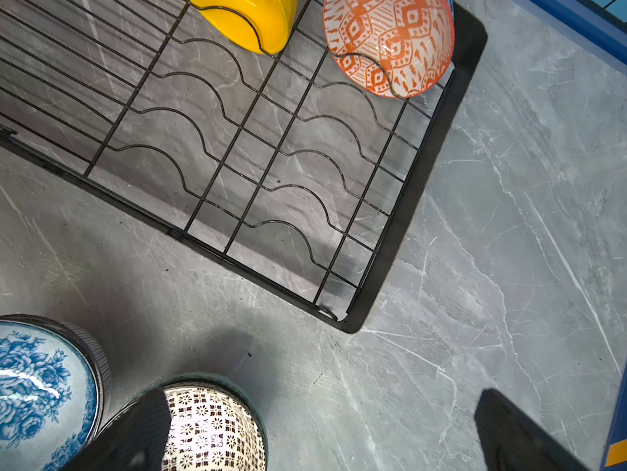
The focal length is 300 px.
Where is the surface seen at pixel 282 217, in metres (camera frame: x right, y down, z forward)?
(-0.029, -0.017, 0.298)

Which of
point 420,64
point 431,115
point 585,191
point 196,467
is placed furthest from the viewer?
point 585,191

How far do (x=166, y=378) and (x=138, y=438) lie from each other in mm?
233

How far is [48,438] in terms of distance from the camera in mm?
235

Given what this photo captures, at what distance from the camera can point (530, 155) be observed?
1.125 feet

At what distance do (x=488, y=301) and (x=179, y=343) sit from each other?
31.9cm

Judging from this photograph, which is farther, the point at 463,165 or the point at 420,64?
the point at 463,165

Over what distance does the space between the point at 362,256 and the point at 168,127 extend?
21.8 cm

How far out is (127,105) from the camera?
0.286m

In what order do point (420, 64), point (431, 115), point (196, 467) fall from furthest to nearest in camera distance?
1. point (431, 115)
2. point (420, 64)
3. point (196, 467)

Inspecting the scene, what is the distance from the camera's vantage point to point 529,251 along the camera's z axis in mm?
335

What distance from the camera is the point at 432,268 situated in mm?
319

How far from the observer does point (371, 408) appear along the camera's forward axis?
0.995 ft

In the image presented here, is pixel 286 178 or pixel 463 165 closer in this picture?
pixel 286 178

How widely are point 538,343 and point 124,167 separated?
0.461 meters

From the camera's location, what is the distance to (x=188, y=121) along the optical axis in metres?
0.291

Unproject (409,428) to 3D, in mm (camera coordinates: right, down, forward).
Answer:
(98, 184, 307)

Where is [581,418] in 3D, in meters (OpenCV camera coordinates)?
(0.306, 0.194, 0.332)

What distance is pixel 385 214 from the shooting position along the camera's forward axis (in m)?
0.287

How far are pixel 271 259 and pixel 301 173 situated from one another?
0.084 meters

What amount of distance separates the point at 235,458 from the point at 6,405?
166 millimetres

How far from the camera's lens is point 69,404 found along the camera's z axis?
22.7cm
